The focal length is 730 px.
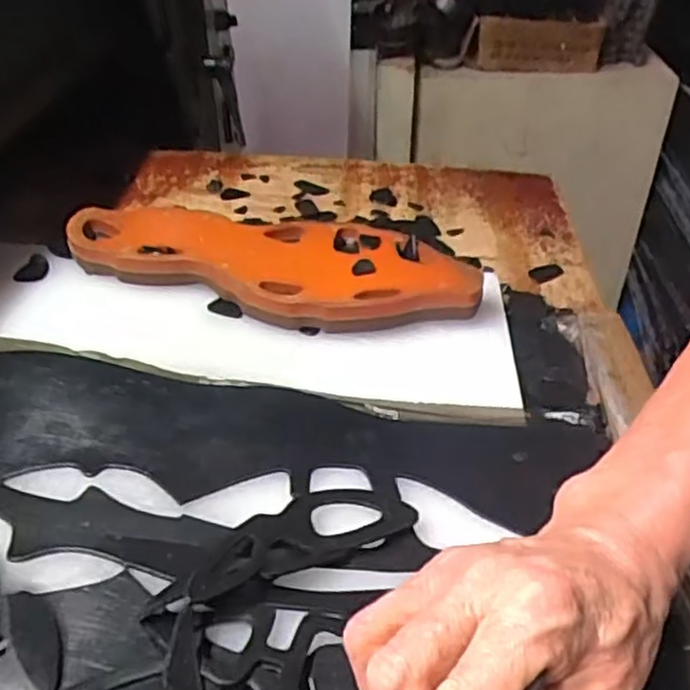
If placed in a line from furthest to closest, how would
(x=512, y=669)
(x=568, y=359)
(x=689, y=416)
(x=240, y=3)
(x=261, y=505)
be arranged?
1. (x=240, y=3)
2. (x=568, y=359)
3. (x=261, y=505)
4. (x=689, y=416)
5. (x=512, y=669)

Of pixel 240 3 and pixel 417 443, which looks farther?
pixel 240 3

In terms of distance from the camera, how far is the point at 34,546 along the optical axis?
0.349 m

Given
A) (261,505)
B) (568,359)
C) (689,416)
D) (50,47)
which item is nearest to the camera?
(689,416)

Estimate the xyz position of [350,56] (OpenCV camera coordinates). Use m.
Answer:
(0.012, -0.667, 1.678)

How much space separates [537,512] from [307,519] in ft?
0.385

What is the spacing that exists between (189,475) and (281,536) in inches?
2.83

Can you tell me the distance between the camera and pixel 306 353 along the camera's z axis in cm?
49.1

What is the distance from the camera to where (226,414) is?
426 millimetres

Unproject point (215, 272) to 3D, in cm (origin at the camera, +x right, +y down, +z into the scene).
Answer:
(-9.3, -5.2, 52.4)

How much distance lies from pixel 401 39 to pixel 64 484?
147.0 cm

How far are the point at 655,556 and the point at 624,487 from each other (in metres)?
0.035

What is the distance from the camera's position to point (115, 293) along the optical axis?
1.786 feet

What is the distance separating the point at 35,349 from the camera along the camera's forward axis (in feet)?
1.518

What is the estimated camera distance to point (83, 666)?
0.300 m

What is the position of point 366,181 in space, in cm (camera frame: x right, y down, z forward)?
(2.2, -17.0, 75.6)

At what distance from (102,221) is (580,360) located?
0.384 meters

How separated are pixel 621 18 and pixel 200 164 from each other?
4.133 feet

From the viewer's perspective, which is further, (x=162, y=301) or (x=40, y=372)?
(x=162, y=301)

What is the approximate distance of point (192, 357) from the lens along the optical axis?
1.688ft

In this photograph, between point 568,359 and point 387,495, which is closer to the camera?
point 387,495

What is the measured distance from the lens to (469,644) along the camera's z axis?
247mm

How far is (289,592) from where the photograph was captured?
13.13 inches
